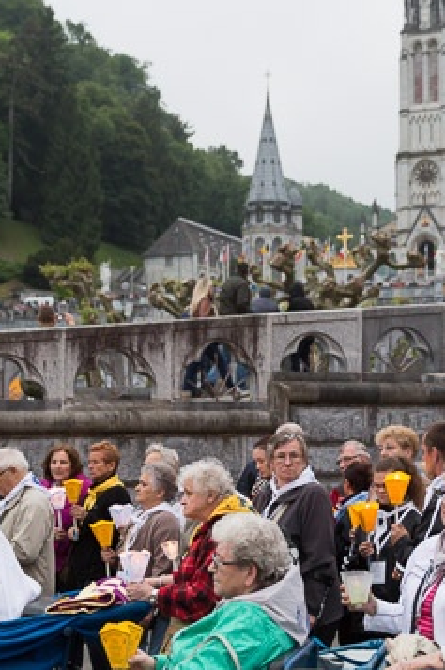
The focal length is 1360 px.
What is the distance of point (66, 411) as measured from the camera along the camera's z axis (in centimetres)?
1304

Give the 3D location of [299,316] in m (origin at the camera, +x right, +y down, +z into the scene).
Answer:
(0.83, -0.20, 14.62)

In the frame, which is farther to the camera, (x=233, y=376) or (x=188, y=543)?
(x=233, y=376)

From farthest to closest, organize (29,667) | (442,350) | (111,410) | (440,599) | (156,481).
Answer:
(442,350) > (111,410) > (156,481) > (29,667) > (440,599)

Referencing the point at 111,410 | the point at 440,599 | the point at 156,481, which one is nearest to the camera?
the point at 440,599

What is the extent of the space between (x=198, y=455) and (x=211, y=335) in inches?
66.5

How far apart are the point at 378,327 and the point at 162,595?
9.18 m

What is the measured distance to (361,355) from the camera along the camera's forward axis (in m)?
14.9

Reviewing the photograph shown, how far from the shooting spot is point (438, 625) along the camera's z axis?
514 cm

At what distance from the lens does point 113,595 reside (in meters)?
6.81

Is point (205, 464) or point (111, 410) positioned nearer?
point (205, 464)

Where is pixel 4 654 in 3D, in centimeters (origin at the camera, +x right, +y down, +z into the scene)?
(-105, 154, 646)

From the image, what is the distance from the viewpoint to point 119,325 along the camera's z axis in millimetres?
14380

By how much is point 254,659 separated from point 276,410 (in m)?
8.68

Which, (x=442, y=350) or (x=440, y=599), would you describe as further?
(x=442, y=350)

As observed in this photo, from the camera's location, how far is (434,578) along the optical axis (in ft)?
17.3

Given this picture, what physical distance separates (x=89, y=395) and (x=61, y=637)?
979 cm

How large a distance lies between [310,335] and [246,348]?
870mm

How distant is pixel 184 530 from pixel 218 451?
17.6 feet

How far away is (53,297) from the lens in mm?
77981

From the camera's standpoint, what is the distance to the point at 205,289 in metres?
15.8

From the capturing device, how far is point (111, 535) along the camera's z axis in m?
8.87

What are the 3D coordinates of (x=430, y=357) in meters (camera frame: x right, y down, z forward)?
(2.39, 0.26, 15.54)
